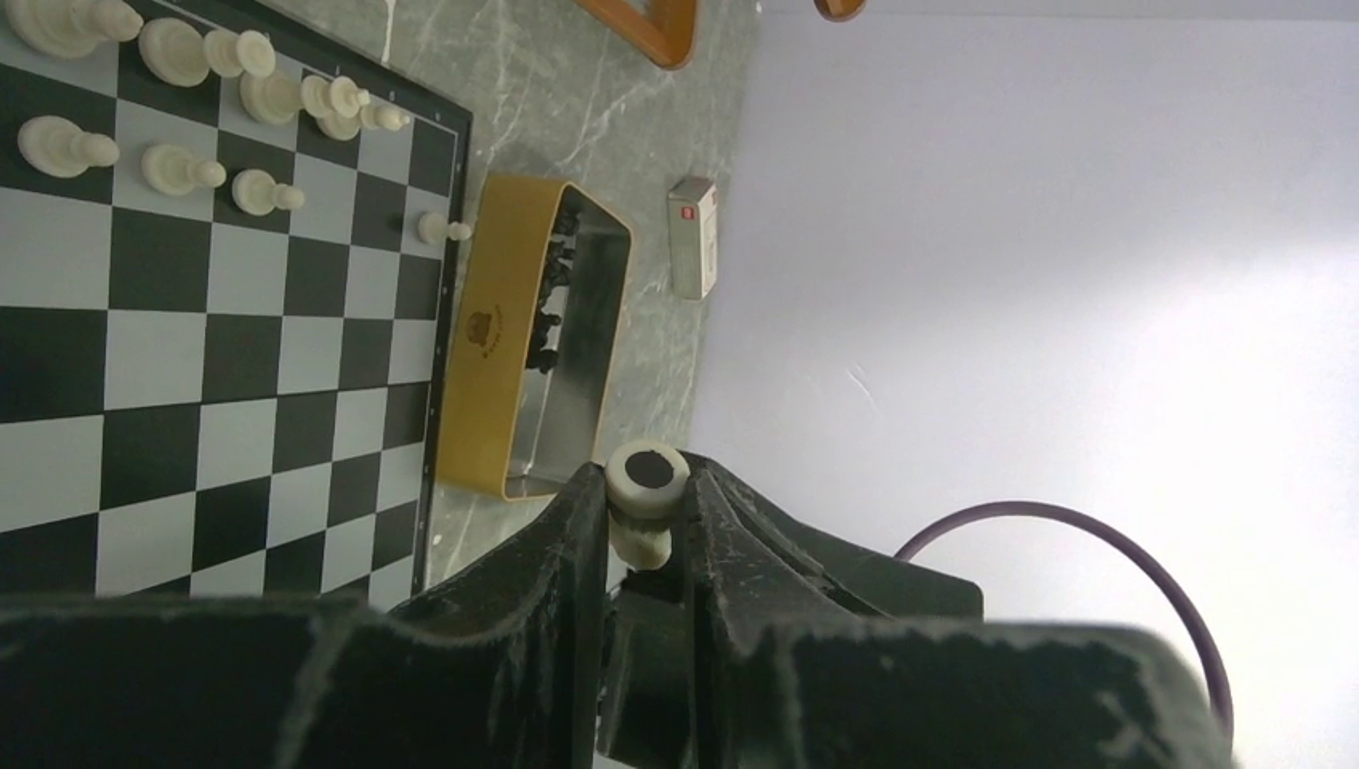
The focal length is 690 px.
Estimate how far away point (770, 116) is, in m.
0.910
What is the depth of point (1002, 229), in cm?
82.7
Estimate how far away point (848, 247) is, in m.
0.885
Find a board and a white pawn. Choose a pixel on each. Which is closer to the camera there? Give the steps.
Board: at (223, 337), depth ≈ 24.8 cm
White pawn: at (58, 148), depth ≈ 18.7 cm
Comparison: 18.7 < 24.8
Closer: white pawn
